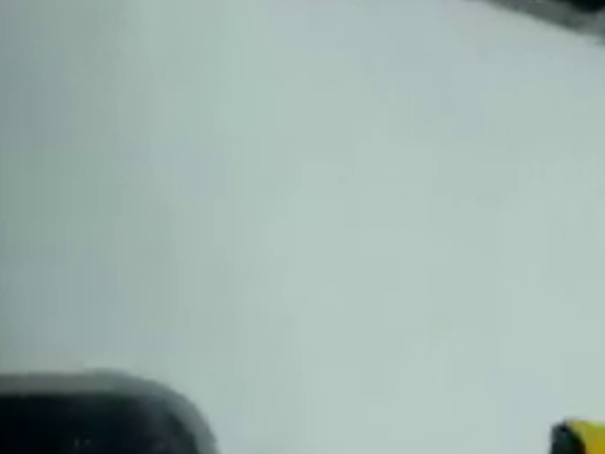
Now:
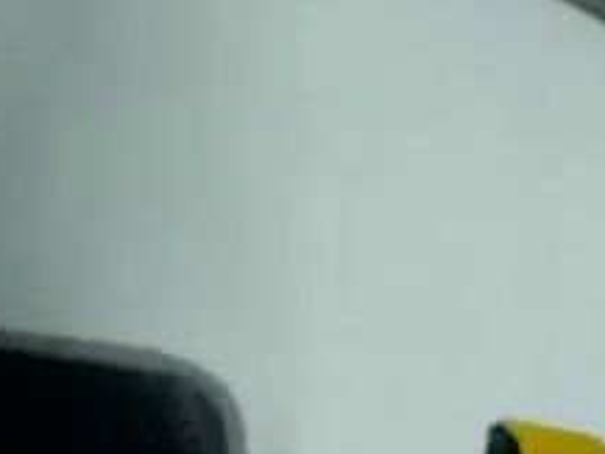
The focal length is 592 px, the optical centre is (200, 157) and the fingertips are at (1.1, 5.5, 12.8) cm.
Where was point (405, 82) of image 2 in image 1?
[314, 92]
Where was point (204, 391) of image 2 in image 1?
[168, 406]
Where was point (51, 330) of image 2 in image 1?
[5, 368]
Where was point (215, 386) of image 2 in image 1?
[178, 400]
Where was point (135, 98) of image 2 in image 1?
[55, 142]
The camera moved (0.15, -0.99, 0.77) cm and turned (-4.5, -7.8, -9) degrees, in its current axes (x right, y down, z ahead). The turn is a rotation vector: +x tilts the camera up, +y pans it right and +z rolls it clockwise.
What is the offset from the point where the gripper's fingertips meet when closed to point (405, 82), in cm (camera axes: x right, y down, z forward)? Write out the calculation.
Match in image 1: (314, 92)
Lens distortion: too large to triangulate
Estimated depth ≈ 30.2 cm
Right of the camera ≈ 11.0 cm
Down from the camera ≈ -4.0 cm
From the fingertips = (right, down, depth) - fingertips = (11.0, -4.0, 30.2) - (1.1, 5.5, 12.8) = (9.9, -9.5, 17.4) cm
If I closed now, would that point be between the fingertips? no
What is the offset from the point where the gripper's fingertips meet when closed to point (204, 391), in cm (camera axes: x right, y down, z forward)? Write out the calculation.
Match in image 1: (168, 406)
Lens distortion: large, but it has little effect on this depth
With the camera's turn undone = (168, 406) rotated by (4.5, 7.8, 9) degrees = (214, 351)
Parallax in y = 351 - 391 = -40 px
Pixels from centre = 351 - 157 = 194 px
Depth = (focal length * move down - pixels from centre * move ahead) / parallax = (592 * (-0.99) - 194 * 0.77) / (-40) = (-586.08 - 149.38) / (-40) = -735.46 / (-40) = 18.4 cm
Right of the camera ≈ 0.1 cm
Down from the camera ≈ 7.7 cm
From the fingertips = (right, down, depth) - fingertips = (0.1, 7.7, 18.4) - (1.1, 5.5, 12.8) = (-1.0, 2.2, 5.6) cm
If I closed now, would that point be between the fingertips? no
